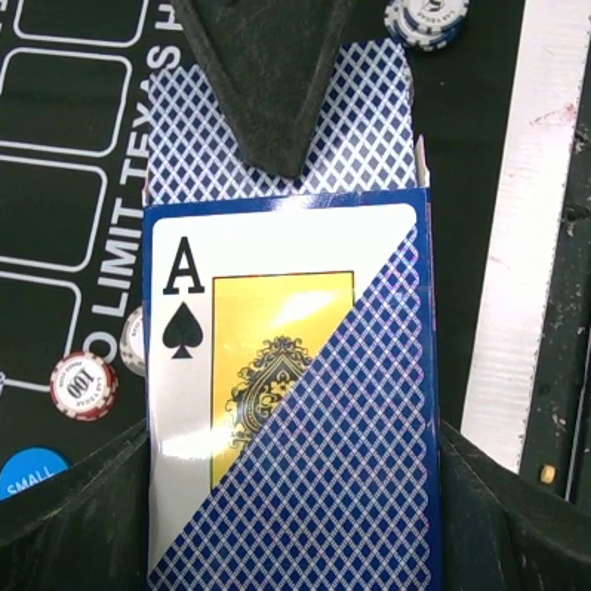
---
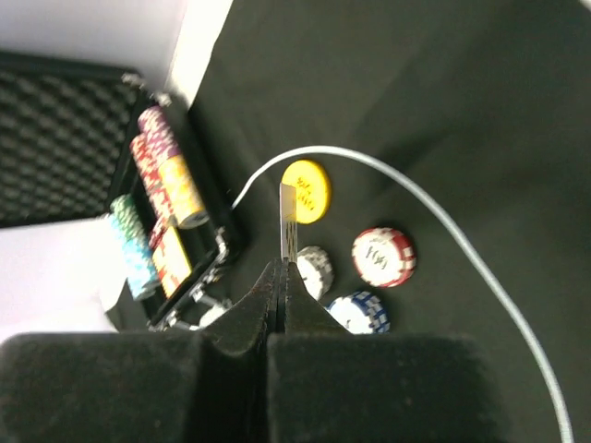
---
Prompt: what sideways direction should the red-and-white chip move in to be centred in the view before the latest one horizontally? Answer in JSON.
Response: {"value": "right"}

